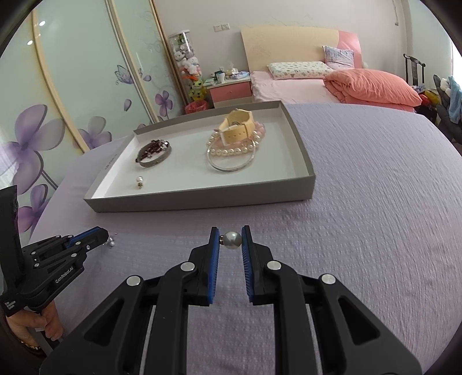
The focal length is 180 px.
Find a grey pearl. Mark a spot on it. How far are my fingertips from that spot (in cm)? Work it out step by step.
Where the fingertips would meet: at (231, 236), depth ≈ 12.9 cm
Grey pearl: at (231, 238), depth ≈ 12.1 cm
Ahead = object depth - fingertip depth = 12.1 - 12.9 = -0.8 cm
Right of the fingertips ≈ 0.0 cm
Down from the fingertips ≈ 0.0 cm
Total distance = sqrt(ahead^2 + right^2 + down^2) = sqrt((-0.8)^2 + 0.0^2 + 0.0^2) = 0.8 cm
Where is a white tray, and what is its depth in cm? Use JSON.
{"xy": [183, 181], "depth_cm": 23.7}
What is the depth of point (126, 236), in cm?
19.2
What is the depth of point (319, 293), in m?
0.06
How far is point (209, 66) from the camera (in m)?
1.77
